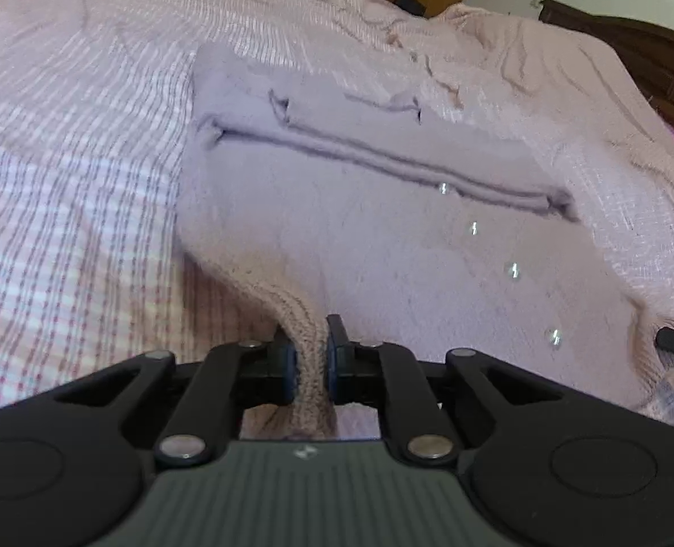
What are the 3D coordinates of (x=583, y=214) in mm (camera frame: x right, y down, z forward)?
(367, -76, 550)

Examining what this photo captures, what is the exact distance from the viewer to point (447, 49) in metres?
1.183

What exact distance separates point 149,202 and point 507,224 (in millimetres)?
305

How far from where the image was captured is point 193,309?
17.7 cm

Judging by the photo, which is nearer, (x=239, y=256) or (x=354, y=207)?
(x=239, y=256)

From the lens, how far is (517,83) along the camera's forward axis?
3.828ft

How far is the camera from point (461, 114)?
2.107 feet

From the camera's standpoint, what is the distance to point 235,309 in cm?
18.2

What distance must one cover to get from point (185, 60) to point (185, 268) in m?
0.301

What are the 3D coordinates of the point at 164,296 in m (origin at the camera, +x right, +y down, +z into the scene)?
(-0.075, 0.011, 0.176)

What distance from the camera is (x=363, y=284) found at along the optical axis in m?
0.231

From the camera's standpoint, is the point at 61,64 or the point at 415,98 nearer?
the point at 61,64

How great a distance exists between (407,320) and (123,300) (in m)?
0.139

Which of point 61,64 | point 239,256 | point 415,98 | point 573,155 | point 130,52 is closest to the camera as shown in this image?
point 239,256

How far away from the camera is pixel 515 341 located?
224 millimetres

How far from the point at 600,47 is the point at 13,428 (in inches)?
67.63

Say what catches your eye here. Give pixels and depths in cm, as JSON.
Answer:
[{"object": "cardigan", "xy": [357, 224], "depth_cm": 27.4}]

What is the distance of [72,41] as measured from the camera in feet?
1.048
